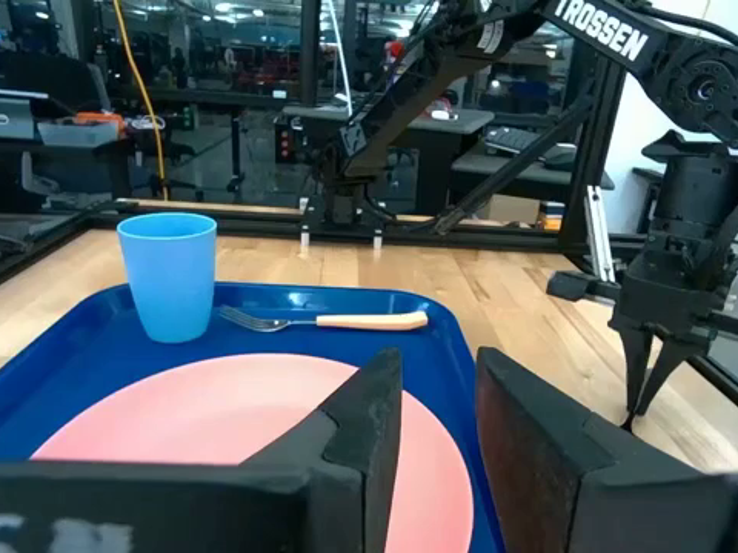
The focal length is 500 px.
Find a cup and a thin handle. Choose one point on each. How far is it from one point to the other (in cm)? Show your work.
Cup: pixel (186, 245), depth ≈ 41.1 cm
Thin handle: pixel (405, 321), depth ≈ 50.3 cm
Offset in the image plane ≈ 19.6 cm
Depth offset = 50.3 − 41.1 = 9.2 cm
Distance = √(offset in the image plane² + depth offset²) = √(19.6² + 9.2²) = 21.7 cm
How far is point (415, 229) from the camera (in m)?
0.776
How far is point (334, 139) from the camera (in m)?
0.691
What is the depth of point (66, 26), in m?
2.894
